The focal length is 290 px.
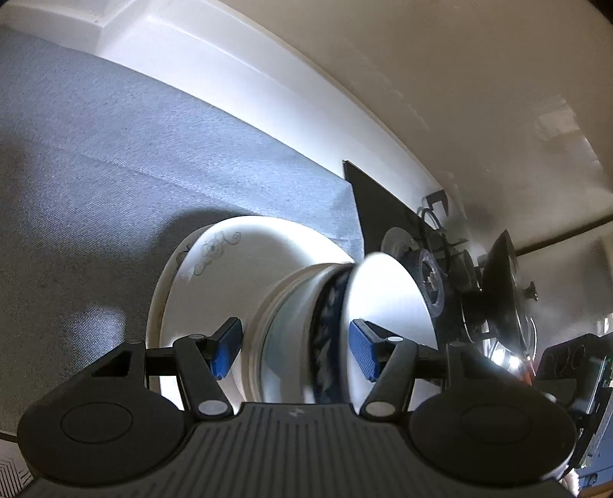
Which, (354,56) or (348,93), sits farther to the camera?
(348,93)

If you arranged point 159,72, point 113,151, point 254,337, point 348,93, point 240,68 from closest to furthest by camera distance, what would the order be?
point 254,337 → point 113,151 → point 159,72 → point 240,68 → point 348,93

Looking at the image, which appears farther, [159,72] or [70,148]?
[159,72]

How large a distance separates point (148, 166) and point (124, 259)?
0.08 meters

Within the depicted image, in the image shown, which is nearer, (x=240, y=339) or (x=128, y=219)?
(x=240, y=339)

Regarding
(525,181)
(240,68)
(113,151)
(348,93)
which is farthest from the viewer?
(525,181)

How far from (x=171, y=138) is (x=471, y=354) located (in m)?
0.25

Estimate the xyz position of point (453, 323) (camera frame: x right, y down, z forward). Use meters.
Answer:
(0.364, 0.163, 0.598)

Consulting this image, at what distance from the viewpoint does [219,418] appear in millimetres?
58

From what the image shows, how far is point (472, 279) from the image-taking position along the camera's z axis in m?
0.68

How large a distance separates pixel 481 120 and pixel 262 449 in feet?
1.97

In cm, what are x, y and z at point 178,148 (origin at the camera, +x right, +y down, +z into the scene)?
(-10.2, -9.0, 21.6)

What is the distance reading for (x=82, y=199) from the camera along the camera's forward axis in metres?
0.15

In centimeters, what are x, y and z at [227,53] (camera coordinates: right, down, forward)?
(-9.4, -26.5, 30.1)

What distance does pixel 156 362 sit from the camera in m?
0.09

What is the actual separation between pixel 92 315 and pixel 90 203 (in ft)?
0.24

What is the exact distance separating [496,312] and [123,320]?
0.79 meters

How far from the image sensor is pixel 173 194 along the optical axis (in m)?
0.20

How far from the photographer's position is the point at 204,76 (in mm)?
264

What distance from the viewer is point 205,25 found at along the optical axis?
0.26m

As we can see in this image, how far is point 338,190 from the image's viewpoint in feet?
1.19

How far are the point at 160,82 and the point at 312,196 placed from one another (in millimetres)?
205

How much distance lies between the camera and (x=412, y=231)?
20.65 inches
